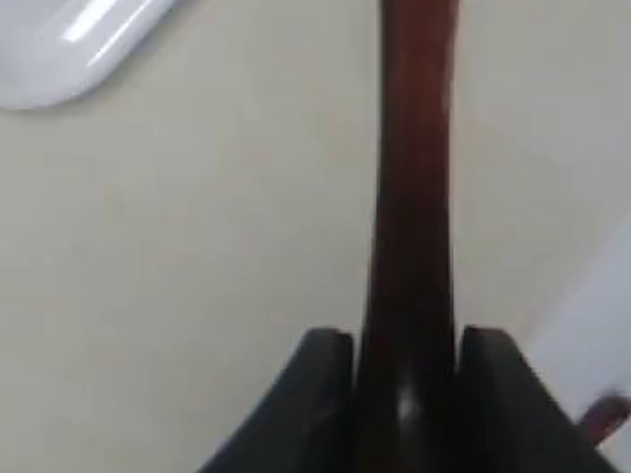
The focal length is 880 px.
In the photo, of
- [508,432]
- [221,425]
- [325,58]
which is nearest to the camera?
[508,432]

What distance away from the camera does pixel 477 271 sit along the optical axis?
0.45m

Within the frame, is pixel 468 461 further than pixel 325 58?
No

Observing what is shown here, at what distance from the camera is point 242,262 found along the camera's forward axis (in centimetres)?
35.4

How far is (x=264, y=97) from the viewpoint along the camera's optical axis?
316 millimetres

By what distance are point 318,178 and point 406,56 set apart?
258 millimetres

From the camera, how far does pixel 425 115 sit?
0.10 m

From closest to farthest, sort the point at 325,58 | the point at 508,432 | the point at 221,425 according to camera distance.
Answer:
the point at 508,432
the point at 325,58
the point at 221,425

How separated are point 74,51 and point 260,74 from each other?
69 millimetres

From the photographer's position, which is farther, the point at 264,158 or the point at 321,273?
the point at 321,273

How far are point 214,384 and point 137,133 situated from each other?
132 millimetres

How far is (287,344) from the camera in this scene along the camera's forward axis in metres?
0.40

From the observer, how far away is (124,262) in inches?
12.66

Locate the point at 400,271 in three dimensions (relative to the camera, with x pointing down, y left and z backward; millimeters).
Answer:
(4, -10, -104)

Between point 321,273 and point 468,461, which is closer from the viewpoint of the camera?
point 468,461

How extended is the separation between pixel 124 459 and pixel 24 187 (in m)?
0.14

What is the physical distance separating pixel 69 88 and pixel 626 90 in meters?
0.30

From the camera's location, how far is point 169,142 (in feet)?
1.00

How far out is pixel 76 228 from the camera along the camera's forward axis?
11.90 inches

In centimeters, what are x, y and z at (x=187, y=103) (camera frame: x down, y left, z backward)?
(-4.5, 4.3, -29.9)

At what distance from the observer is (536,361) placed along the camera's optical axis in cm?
54.0

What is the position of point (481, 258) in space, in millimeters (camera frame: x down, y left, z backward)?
(12, -85, -450)

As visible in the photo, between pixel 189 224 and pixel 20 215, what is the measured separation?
2.40 inches
